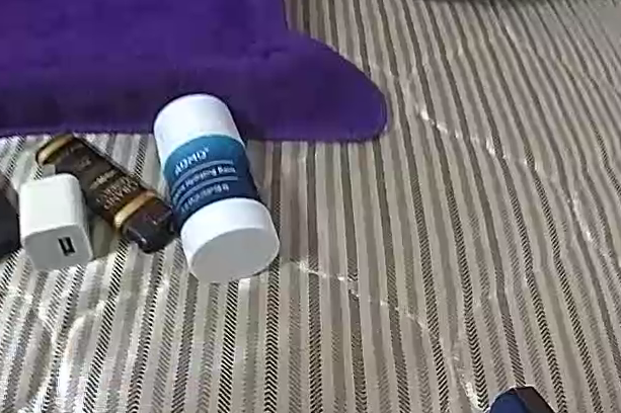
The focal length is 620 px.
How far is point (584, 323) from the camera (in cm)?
22.7
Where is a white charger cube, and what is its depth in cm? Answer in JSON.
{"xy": [57, 222], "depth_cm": 23.7}
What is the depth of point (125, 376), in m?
0.22
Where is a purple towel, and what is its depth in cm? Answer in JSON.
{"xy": [49, 26], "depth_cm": 35.6}
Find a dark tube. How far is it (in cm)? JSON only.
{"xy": [114, 194], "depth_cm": 26.5}
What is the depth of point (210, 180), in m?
0.24
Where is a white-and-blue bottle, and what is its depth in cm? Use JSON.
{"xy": [216, 188], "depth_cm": 23.3}
